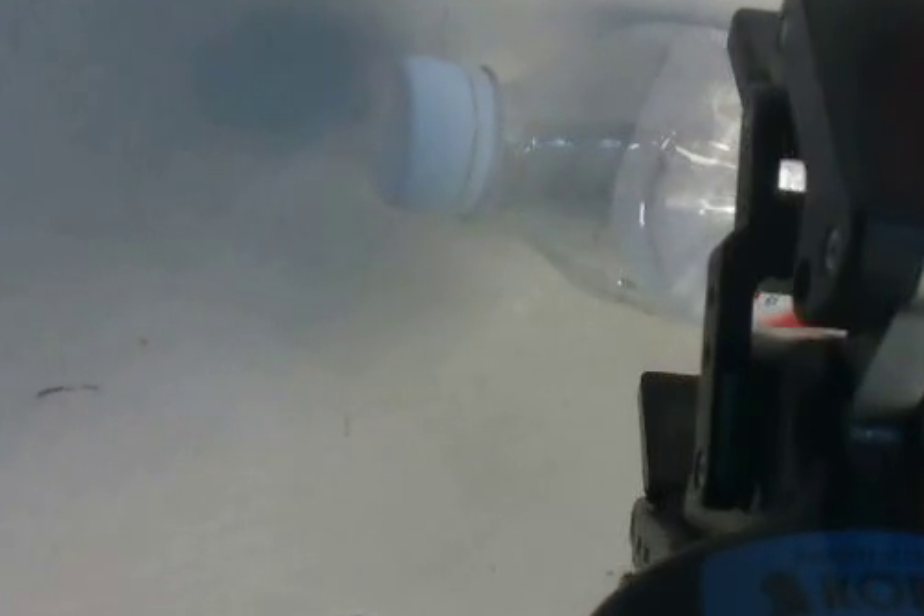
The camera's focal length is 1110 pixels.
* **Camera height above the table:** 9.1 in
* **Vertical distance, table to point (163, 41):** 0.0 in
